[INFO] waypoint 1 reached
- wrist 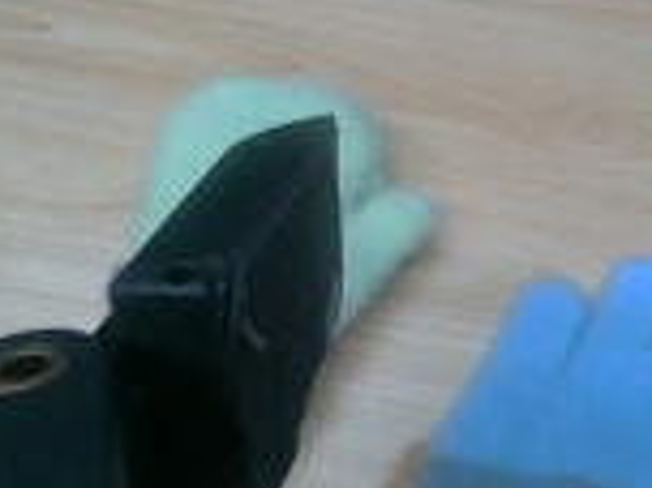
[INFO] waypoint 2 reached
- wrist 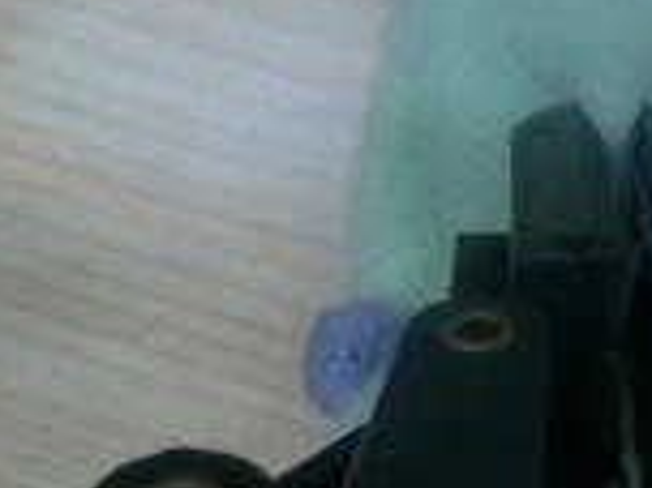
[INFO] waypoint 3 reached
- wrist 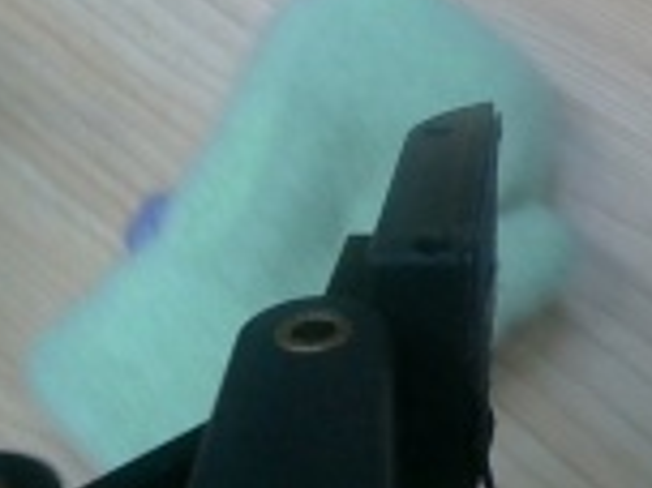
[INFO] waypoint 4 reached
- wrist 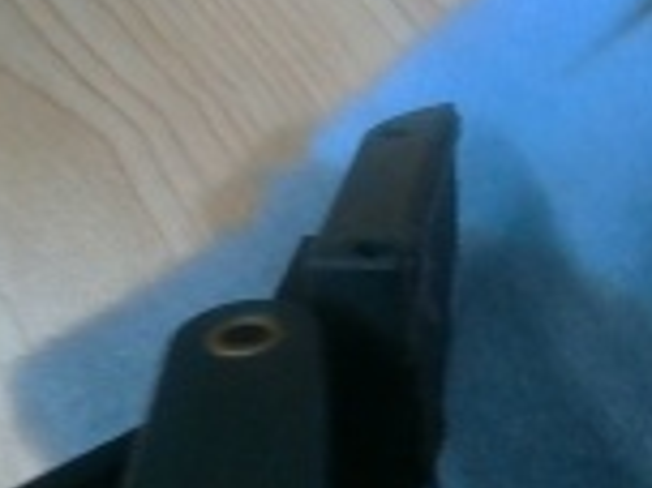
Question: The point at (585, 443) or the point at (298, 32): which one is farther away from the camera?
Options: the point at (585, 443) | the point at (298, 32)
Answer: the point at (298, 32)

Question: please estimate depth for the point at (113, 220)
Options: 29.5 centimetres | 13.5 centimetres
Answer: 13.5 centimetres

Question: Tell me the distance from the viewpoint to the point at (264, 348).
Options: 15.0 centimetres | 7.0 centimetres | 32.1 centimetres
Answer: 7.0 centimetres

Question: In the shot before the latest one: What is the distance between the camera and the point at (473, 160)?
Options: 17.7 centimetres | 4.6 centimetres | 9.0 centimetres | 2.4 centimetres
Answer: 9.0 centimetres

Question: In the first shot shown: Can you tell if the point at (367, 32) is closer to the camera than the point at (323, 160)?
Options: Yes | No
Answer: No

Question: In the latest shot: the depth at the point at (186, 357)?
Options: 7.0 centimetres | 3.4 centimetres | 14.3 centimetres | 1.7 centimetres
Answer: 7.0 centimetres

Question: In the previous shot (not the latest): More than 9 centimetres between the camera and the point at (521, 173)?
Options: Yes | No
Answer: Yes

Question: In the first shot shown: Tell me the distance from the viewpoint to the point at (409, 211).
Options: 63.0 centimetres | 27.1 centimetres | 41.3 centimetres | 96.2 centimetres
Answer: 27.1 centimetres

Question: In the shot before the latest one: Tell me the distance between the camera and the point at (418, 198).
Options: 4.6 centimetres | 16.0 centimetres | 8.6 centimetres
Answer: 8.6 centimetres

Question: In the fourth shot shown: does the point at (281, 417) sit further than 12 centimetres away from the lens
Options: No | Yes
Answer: No

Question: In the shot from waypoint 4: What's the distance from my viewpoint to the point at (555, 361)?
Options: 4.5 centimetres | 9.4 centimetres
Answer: 9.4 centimetres

